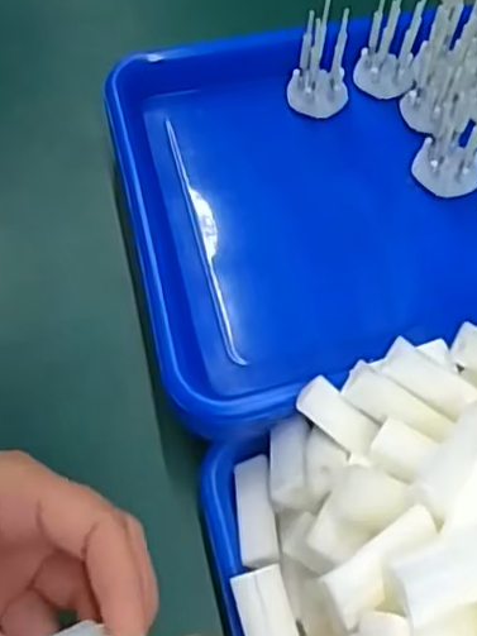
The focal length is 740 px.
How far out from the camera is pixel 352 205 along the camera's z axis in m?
0.491

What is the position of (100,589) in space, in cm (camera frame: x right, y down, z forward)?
(-4.5, 8.6, 26.4)

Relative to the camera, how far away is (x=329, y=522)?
30.3 cm

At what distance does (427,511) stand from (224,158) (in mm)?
289

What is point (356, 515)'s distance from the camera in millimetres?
300

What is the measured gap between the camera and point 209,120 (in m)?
0.487

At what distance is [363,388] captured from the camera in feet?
1.085

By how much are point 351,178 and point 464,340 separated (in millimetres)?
188

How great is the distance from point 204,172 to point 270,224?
0.192 feet

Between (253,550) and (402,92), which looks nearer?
(253,550)

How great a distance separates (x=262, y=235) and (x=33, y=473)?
278 millimetres

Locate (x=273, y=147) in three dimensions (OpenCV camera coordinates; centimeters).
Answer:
(2.4, -11.7, 49.5)

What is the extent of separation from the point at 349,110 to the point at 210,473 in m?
0.246

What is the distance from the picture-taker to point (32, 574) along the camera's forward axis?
0.298 m

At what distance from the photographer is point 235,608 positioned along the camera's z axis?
1.083ft

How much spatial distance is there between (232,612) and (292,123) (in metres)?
0.293

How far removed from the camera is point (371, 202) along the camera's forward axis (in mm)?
487

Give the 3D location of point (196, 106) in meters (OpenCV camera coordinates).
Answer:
(-0.028, -0.142, 0.481)

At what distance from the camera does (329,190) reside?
1.626 ft
